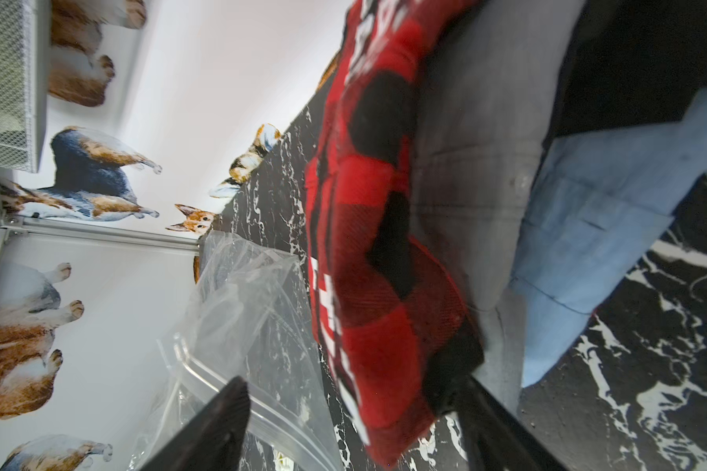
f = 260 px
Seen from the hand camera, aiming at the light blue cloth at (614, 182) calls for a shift up.
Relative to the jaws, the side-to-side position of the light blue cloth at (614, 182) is 5.1 inches right.
